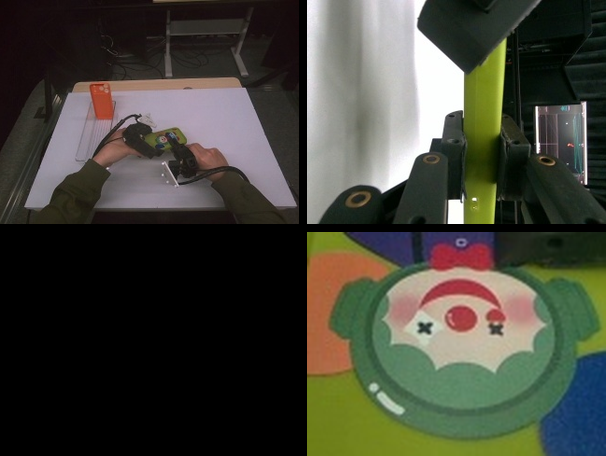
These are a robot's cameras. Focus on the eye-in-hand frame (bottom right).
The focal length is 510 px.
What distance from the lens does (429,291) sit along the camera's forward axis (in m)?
0.088

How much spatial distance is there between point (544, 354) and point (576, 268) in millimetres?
20

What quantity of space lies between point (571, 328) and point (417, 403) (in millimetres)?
29

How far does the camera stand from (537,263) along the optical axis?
0.093 meters

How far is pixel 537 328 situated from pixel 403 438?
0.029 meters

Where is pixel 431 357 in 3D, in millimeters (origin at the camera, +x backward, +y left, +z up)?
(-81, 4, -2)

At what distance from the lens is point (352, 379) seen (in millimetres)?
78

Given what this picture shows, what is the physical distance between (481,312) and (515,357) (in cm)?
1.0

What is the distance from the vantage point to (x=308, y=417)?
0.075 metres

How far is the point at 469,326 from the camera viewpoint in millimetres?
85

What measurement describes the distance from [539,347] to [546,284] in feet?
0.045

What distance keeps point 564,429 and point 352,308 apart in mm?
40

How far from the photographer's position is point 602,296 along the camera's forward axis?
0.297 feet

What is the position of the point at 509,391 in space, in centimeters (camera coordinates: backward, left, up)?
(-7.9, -0.8, -0.7)

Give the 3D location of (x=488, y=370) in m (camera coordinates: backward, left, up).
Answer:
(-0.081, -0.005, -0.004)

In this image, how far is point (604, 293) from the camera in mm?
91

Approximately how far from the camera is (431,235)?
0.095m

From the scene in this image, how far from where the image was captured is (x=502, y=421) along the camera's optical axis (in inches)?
3.00
